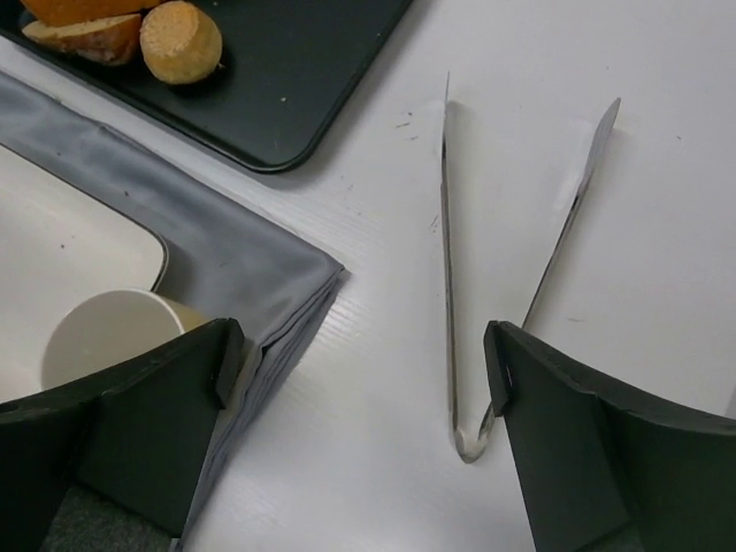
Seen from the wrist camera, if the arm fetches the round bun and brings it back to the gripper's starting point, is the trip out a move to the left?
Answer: yes
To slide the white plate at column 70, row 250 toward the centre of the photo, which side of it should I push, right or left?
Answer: left
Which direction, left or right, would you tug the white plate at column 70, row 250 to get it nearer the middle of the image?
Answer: right
